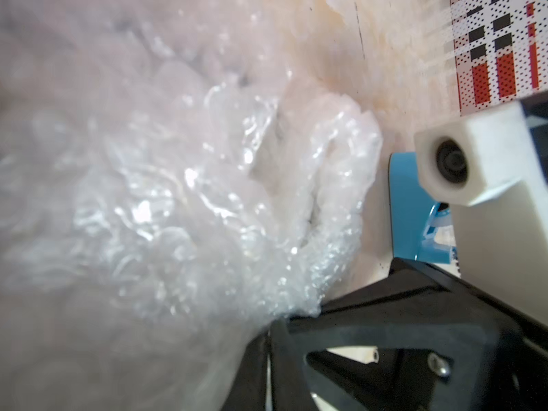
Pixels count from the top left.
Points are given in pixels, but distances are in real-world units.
* **the point at (395, 122) → the point at (530, 269) length:** 0.181 m
* **the point at (524, 107) to the point at (6, 96) straight line:** 0.154 m
* **the point at (395, 122) or the point at (491, 301) in front:** The point at (491, 301)
* **the point at (500, 198) distance from lens:** 0.093 m
* **depth at the point at (6, 96):** 0.052 m
* **extra depth of the point at (323, 20) over the point at (530, 269):** 0.069 m
